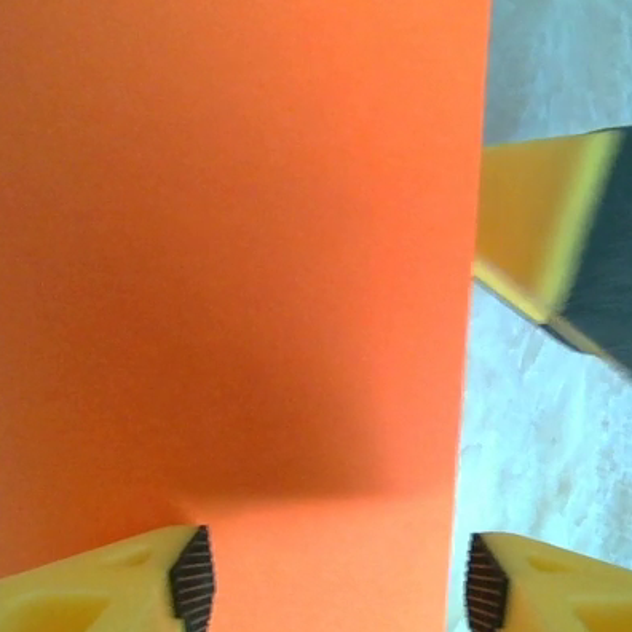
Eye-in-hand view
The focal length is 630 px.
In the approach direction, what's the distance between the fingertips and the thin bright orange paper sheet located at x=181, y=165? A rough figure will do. 20 mm
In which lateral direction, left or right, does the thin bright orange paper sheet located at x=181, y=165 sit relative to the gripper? left
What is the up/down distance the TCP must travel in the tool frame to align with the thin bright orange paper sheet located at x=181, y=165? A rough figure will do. 54 mm up
